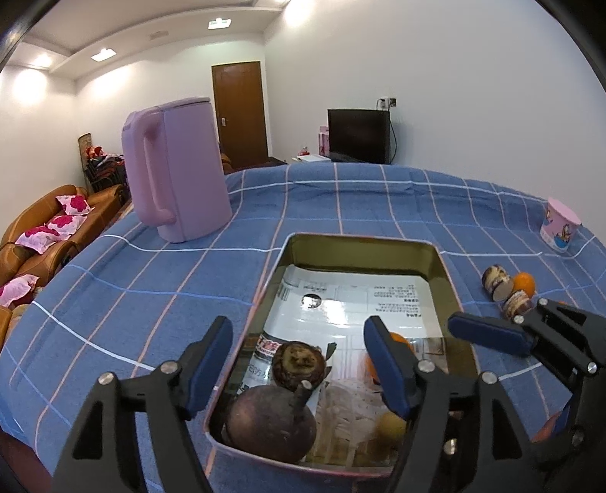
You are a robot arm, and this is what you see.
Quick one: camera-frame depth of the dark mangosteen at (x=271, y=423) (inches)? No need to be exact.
I'd estimate 3 inches.
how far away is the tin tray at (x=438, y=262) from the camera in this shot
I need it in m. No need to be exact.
Its depth is about 0.19 metres.
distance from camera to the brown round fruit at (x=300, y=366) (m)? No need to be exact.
About 0.14 metres from the camera.
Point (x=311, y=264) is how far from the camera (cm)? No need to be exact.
The camera is 25 centimetres from point (x=311, y=264).
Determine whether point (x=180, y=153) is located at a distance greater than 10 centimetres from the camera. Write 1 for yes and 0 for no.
1
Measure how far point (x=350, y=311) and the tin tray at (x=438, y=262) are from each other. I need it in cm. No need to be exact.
Approximately 9 centimetres.
